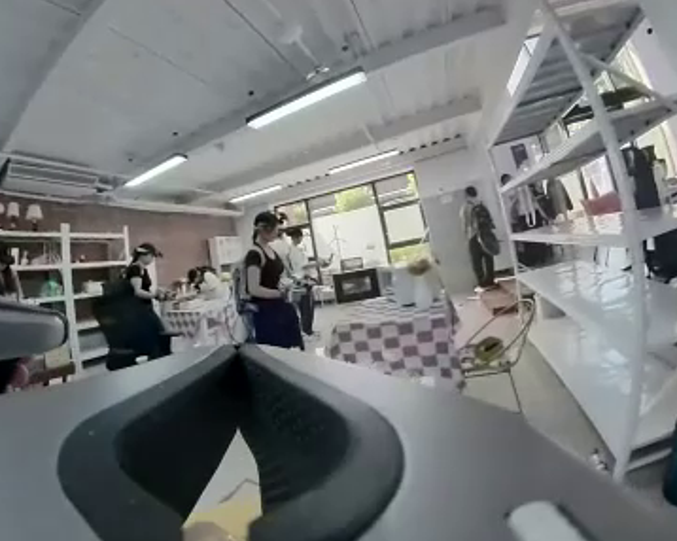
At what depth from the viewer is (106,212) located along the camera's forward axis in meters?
3.545

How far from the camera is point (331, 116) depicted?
11.061 feet

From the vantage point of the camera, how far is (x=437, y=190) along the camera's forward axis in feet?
16.848

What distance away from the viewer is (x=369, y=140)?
416.3 cm

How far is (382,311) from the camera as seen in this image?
1.909 m

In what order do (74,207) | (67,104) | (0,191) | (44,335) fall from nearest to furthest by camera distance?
(44,335) → (67,104) → (0,191) → (74,207)

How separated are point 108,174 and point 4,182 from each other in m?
1.482

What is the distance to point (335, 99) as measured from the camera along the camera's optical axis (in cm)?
296.2

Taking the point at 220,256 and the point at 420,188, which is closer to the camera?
the point at 220,256

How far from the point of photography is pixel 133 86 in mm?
1665

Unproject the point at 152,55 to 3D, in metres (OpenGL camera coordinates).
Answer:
(-1.318, 1.613, -1.431)

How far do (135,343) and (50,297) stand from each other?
181.8 cm

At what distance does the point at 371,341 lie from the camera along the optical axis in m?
1.715

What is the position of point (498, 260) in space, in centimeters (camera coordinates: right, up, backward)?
(287.8, 9.5, -524.8)

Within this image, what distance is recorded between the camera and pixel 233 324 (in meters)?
2.958

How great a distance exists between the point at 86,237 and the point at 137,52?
9.773 feet

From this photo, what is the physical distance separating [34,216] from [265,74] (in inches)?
131.31

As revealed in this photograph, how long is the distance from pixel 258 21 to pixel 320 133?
92.67 inches

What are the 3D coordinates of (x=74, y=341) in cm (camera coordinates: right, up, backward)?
(-320.7, -112.8, -267.5)

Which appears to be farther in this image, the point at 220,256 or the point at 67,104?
the point at 220,256

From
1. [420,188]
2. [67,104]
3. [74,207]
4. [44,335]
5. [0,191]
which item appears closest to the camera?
[44,335]

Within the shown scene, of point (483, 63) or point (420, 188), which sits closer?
point (483, 63)

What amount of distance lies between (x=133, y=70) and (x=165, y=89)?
0.406 meters
